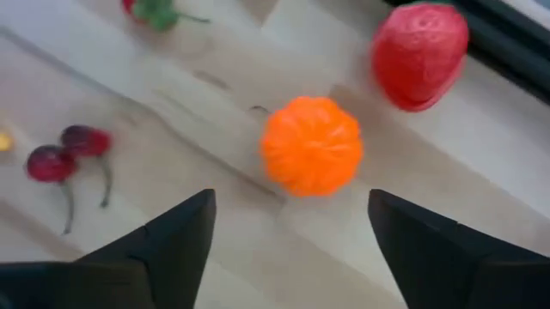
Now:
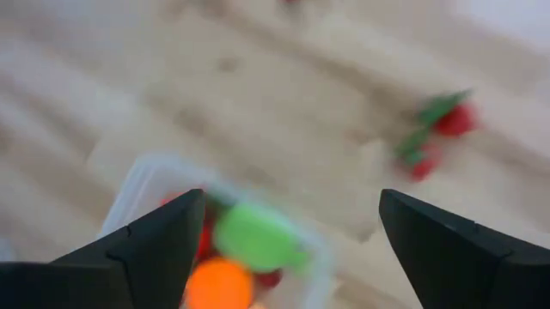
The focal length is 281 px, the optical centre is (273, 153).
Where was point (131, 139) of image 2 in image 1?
out of view
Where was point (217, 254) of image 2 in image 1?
out of view
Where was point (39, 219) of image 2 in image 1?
out of view
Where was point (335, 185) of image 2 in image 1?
out of view
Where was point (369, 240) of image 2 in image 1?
out of view
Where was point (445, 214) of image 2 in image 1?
on the gripper
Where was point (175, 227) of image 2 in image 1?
on the gripper
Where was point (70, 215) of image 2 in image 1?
out of view
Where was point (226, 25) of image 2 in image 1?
out of view
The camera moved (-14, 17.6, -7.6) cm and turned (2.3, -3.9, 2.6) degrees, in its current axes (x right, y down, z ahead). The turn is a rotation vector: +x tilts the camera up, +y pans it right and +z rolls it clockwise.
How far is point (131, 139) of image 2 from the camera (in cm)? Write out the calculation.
Match in image 1: out of view, so can't triangulate
Depth by eye ≈ 28.5 cm
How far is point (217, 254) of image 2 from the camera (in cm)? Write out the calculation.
Match in image 1: out of view, so can't triangulate
Depth by eye ≈ 24.2 cm
